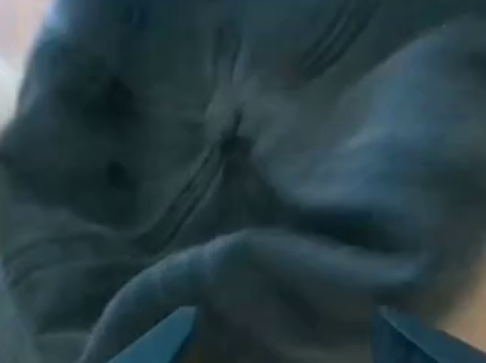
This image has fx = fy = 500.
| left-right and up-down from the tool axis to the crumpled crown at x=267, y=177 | left: 0.4 centimeters, then up: 2.0 centimeters |
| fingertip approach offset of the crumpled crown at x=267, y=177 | 7.0 centimeters |
